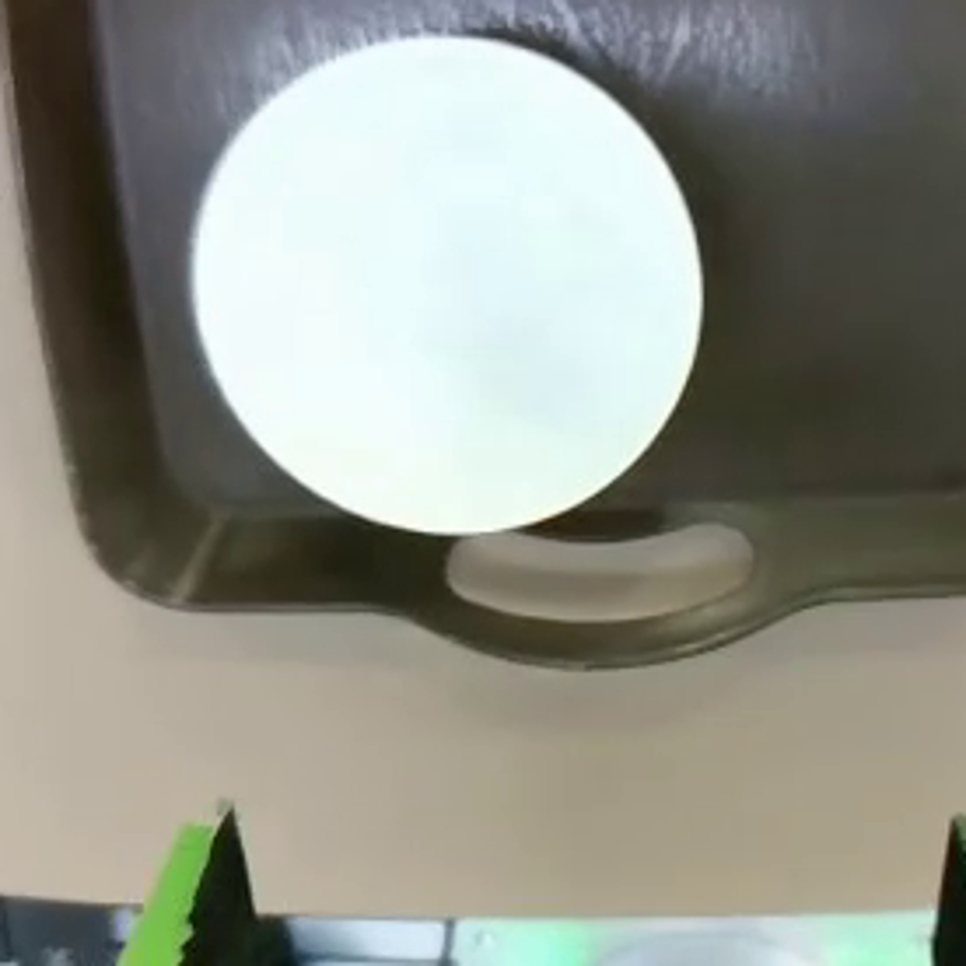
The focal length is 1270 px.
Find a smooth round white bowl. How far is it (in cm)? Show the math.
Position in the image: (442, 246)
Opposite edges: (190, 287), (701, 287)
Apparent size = 701 - 190 = 511 px
Physical size: about 11.4 cm
Depth = focal length * physical size / apparent size = 1270 * 11.4 / 511 = 28.3 cm
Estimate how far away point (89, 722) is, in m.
0.393
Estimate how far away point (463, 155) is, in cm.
26.2
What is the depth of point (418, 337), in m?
0.277
